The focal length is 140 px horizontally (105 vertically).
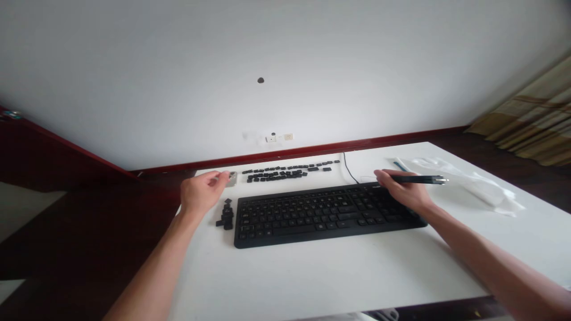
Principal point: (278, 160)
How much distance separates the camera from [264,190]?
41.1 cm

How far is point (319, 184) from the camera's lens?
41.0cm

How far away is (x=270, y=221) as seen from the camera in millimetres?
328

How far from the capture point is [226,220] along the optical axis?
0.353 m

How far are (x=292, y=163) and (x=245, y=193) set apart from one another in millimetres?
208

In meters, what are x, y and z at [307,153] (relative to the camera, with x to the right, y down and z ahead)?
(0.306, -0.095, 1.457)

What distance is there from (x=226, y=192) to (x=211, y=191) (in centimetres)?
16.3

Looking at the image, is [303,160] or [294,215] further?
[303,160]

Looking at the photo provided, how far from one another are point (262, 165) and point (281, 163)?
0.230 feet

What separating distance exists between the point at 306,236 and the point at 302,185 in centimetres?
16.2

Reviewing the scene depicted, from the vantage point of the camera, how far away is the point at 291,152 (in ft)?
4.699

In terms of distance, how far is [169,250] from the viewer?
23.2cm

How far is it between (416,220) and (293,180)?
0.300 metres

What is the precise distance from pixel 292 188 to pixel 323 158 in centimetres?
19.9

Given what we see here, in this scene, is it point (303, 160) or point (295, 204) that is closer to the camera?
point (295, 204)

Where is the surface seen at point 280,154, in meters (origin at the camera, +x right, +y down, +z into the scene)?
(0.023, -0.072, 1.408)

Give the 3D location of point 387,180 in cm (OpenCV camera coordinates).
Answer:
(23.8, 6.1, 30.1)

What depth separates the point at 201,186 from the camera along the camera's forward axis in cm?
27.1

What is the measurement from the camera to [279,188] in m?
0.411

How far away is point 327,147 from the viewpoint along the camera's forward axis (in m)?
1.397
